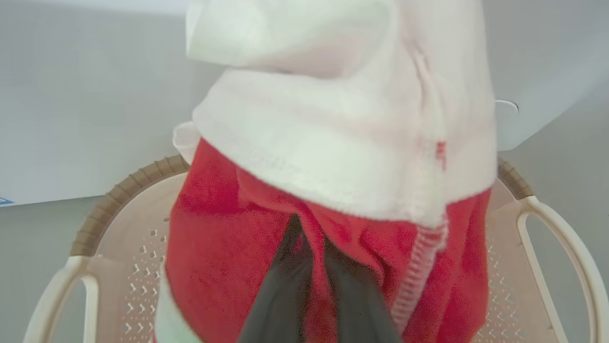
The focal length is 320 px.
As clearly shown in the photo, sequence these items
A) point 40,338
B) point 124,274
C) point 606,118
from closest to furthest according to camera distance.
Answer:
point 40,338 → point 124,274 → point 606,118

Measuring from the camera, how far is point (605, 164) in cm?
42.3

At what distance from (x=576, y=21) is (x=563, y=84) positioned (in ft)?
0.235

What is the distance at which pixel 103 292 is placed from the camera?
19.7 cm

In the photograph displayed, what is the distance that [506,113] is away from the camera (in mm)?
267

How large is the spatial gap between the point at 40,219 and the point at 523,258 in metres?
0.421

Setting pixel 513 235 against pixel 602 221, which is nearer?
pixel 513 235

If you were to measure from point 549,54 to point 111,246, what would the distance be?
0.307m

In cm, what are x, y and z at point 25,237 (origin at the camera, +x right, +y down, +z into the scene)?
(-26.1, 6.2, 30.8)

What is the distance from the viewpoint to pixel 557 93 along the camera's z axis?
9.18 inches

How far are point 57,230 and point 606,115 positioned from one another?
0.745 meters

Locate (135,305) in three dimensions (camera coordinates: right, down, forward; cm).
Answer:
(-11.4, 9.1, 22.1)

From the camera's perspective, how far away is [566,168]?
412mm

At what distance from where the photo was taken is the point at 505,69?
0.690 ft

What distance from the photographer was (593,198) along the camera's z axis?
0.399m

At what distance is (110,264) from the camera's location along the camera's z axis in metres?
0.203

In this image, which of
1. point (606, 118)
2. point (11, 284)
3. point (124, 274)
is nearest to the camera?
point (124, 274)

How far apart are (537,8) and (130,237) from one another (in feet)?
0.928

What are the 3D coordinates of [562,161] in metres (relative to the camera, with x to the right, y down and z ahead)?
(0.366, -0.015, 0.415)

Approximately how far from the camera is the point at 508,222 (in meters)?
0.223

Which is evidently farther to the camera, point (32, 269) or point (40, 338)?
point (32, 269)

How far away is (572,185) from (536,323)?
311 millimetres

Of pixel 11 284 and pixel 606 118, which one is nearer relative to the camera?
pixel 11 284
